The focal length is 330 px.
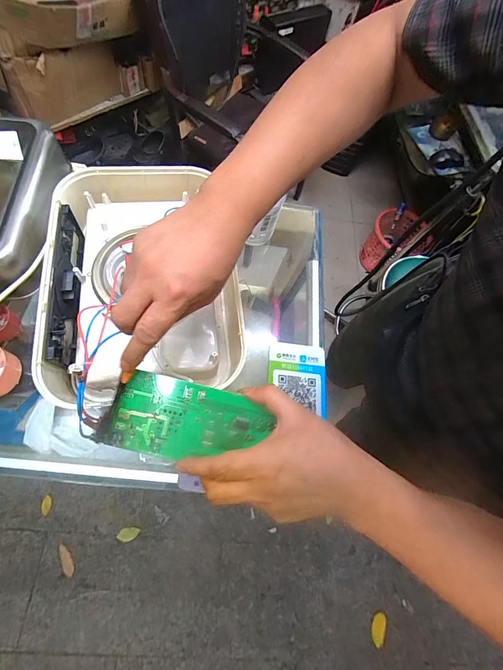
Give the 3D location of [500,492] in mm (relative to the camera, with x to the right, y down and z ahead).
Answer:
(267, 163, 392)

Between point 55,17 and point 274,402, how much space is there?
45.47 inches

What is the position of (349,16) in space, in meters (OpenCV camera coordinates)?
(0.446, -1.466, 1.321)

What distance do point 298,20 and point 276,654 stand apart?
2.468m

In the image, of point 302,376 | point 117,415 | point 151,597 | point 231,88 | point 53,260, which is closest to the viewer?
point 117,415

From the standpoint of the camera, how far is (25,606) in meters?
1.175

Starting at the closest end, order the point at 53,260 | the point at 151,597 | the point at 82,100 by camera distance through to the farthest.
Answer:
1. the point at 53,260
2. the point at 82,100
3. the point at 151,597

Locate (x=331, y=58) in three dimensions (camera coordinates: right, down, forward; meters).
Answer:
(0.074, -0.260, 0.274)

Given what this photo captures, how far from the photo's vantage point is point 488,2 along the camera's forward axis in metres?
0.212

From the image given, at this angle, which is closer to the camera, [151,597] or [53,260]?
[53,260]

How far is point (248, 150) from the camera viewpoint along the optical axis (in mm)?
276

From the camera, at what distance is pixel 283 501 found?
0.986 ft

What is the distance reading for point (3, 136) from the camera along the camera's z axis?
458 mm

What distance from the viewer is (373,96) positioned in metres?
0.286

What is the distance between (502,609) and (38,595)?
4.705ft

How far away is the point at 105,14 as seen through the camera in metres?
0.837

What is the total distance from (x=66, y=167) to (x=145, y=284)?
51.9 cm

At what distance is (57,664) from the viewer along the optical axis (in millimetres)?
1156

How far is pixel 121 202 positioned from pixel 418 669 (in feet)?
5.887

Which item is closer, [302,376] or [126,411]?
[126,411]

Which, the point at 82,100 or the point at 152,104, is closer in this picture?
the point at 82,100

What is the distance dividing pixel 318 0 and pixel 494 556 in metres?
2.150

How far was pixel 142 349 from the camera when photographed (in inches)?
10.94
